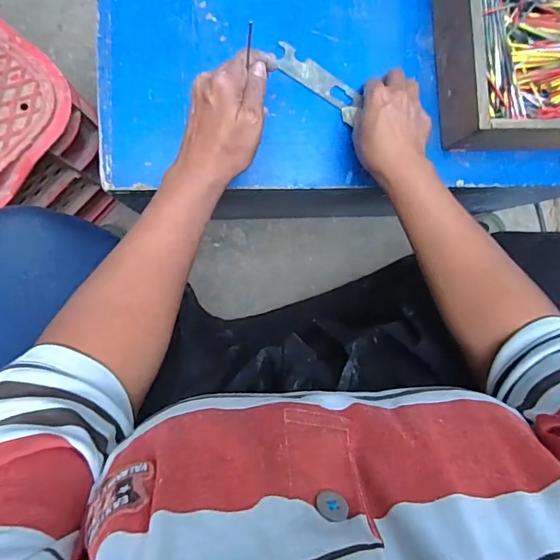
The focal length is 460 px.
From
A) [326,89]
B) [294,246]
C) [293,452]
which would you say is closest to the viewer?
[293,452]

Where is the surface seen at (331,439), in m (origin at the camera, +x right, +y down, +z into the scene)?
(0.026, 0.075, 0.228)

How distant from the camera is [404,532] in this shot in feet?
0.612

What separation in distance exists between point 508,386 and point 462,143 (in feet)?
0.916

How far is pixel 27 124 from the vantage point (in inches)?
17.54

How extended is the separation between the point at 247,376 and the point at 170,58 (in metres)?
0.331

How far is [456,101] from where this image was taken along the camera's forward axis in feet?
1.501

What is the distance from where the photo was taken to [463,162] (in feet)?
1.647

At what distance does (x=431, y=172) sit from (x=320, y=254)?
0.393 metres

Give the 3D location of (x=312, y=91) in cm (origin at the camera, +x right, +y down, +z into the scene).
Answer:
(3.7, -20.9, 47.8)

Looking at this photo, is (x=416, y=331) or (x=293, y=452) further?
(x=416, y=331)

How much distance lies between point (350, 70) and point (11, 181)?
36.7 cm

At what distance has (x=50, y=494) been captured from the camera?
21.6 cm

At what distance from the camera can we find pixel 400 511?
192 millimetres

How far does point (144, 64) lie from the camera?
1.514 ft

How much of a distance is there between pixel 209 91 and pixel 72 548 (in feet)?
0.980

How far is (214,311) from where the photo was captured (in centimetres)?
75.3

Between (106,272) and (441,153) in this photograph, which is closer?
(106,272)

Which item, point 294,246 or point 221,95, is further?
point 294,246

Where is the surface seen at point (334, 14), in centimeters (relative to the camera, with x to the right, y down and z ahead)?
(6.3, -30.0, 48.2)

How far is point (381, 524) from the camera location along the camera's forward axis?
0.196m

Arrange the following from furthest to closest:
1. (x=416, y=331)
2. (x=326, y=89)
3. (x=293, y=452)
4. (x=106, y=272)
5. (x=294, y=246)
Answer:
(x=294, y=246) > (x=326, y=89) > (x=416, y=331) > (x=106, y=272) > (x=293, y=452)

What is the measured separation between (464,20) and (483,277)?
0.275 metres
